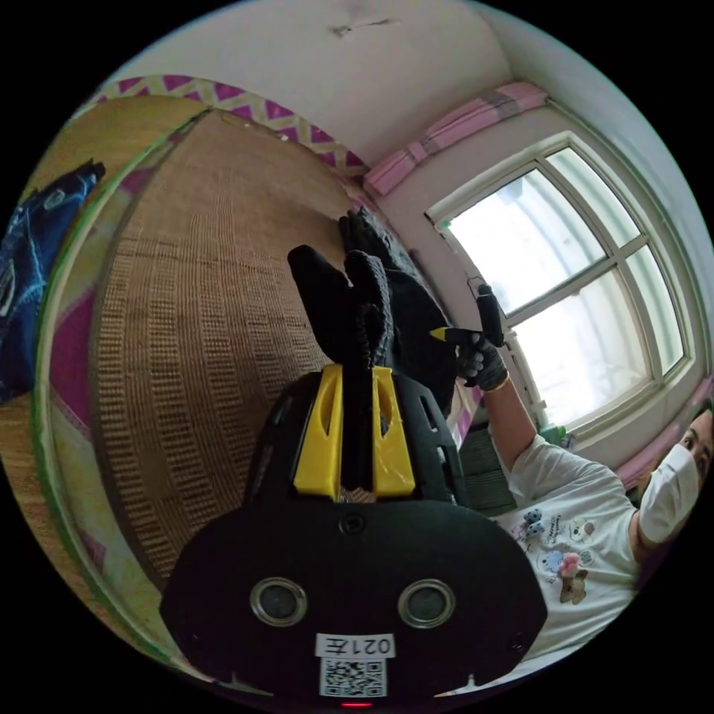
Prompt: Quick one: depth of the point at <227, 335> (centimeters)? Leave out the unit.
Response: 27.1

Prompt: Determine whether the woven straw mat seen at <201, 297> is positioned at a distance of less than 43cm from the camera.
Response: yes

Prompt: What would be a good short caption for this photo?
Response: Gripper holding dark cloth indoors

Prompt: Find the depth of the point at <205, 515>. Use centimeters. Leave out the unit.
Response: 15.5

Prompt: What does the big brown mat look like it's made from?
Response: It seems to be made of woven straw or a similar plant fibre.

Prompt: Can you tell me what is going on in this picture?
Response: A fisheye view shows a black and yellow gripper holding dark fabric over a bed-like surface with a woven mat, while a masked person in a white T-shirt sits nearby by a window.

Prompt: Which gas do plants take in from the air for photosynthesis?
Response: Carbon dioxide

